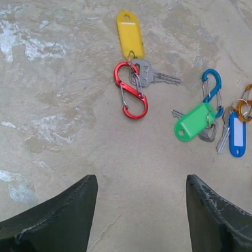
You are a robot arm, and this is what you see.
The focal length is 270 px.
[request] Report the longest visible dimension of the yellow-tagged key at (x=128, y=32).
[reply] 0.046 m.
